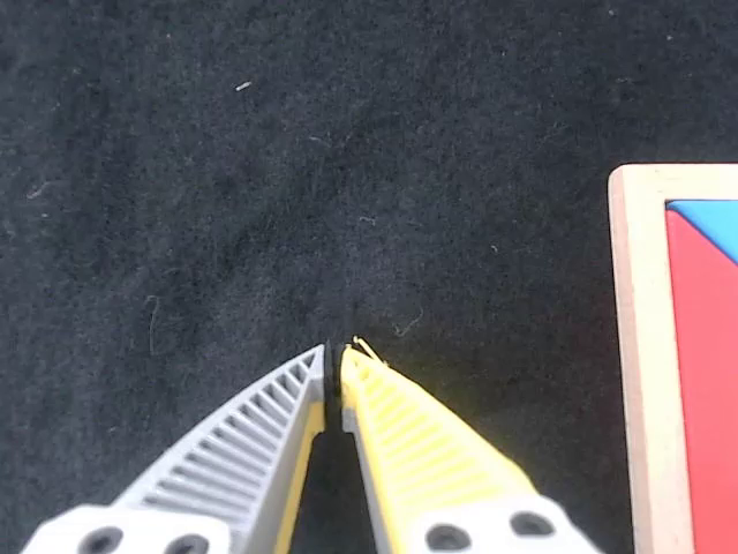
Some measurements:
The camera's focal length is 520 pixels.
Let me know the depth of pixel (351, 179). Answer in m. 0.141 m
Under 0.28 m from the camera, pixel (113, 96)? yes
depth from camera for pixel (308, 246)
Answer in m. 0.139 m
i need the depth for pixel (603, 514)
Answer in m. 0.130 m
